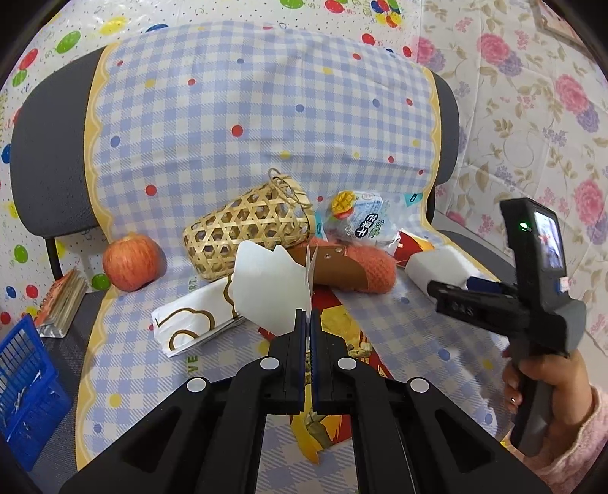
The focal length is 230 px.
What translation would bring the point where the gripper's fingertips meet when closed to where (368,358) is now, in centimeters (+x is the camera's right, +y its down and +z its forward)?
(5.1, 4.6, 4.3)

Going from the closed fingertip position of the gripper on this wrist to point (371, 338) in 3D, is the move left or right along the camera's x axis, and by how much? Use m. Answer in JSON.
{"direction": "right", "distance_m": 0.061}

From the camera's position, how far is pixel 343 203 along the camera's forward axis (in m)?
0.328

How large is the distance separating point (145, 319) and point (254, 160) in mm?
228

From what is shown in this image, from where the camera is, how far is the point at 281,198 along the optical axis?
0.238m

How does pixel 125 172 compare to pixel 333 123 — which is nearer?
pixel 125 172

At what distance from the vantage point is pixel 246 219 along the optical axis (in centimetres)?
23.0

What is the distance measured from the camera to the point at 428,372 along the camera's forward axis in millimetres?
171

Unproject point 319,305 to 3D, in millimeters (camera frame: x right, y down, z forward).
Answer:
(13, 45, 225)

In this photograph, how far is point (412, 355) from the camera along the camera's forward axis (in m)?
0.188

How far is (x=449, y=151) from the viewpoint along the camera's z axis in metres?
0.382

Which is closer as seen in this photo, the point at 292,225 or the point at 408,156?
the point at 292,225

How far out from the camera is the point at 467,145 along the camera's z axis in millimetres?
491

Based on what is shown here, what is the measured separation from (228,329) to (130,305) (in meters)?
0.142

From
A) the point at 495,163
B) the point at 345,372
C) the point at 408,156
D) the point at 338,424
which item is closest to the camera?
the point at 345,372

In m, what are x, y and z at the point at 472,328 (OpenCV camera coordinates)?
(0.198, 0.083, 0.218)

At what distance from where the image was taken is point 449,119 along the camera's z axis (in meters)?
0.354

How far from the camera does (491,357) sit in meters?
0.182

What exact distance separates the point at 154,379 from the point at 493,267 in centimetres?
50.5

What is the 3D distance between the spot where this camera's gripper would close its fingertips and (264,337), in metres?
0.078

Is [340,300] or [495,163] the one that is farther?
[495,163]

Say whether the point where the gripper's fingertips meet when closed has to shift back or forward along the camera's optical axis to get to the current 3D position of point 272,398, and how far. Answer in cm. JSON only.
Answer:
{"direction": "back", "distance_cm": 6.6}

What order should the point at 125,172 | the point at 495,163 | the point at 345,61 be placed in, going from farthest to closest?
the point at 495,163, the point at 345,61, the point at 125,172

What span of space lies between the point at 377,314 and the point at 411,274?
91mm

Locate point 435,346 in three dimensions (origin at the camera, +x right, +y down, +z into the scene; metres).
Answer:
(0.129, 0.088, 0.198)

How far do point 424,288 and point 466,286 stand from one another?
0.186 ft
